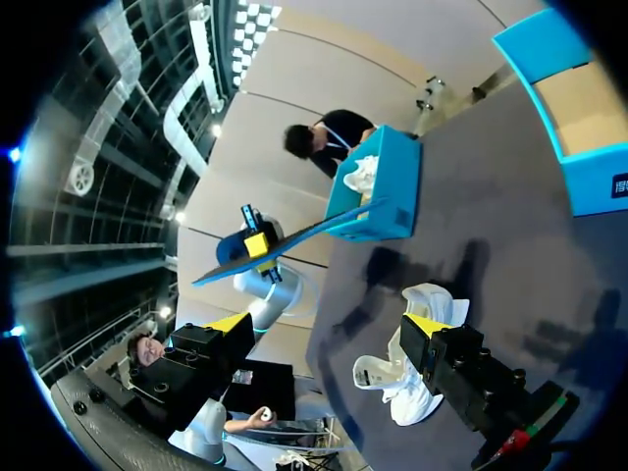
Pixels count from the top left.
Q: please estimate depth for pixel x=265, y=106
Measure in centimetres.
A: 162
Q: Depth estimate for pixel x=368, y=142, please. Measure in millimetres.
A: 608
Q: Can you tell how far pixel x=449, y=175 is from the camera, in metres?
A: 0.42
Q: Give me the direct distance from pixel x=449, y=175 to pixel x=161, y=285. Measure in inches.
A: 276
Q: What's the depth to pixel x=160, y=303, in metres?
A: 4.56
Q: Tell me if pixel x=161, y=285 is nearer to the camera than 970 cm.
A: yes
